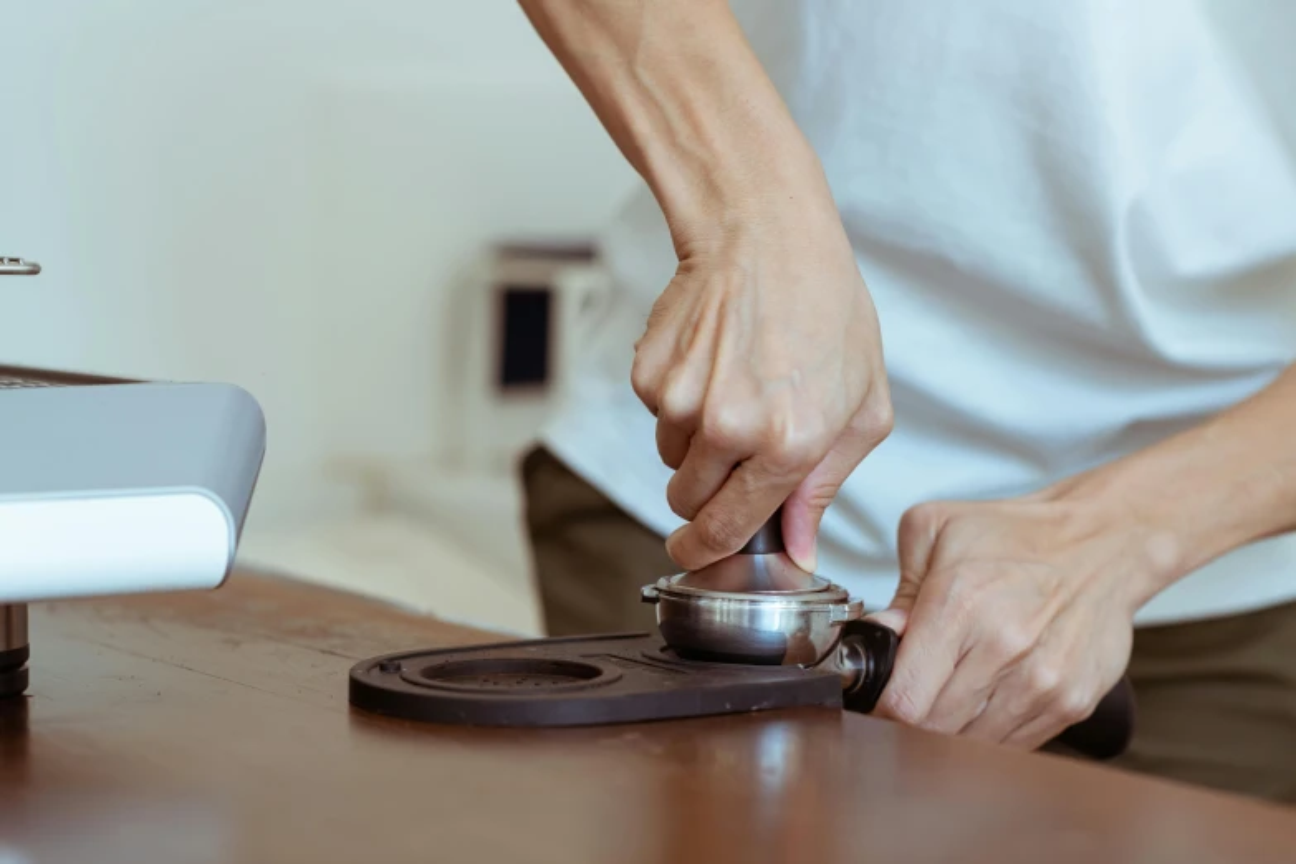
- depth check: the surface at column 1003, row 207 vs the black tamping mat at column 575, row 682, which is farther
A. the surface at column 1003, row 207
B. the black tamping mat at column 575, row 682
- A.
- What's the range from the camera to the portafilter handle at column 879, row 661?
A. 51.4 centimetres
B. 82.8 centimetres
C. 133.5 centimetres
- B.
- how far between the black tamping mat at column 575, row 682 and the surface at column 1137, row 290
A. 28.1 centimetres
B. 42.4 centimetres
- B.
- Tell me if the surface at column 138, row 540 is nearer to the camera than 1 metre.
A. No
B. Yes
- B.
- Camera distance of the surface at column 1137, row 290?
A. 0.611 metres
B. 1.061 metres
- B.
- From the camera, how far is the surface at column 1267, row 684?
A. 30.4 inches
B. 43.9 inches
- B.
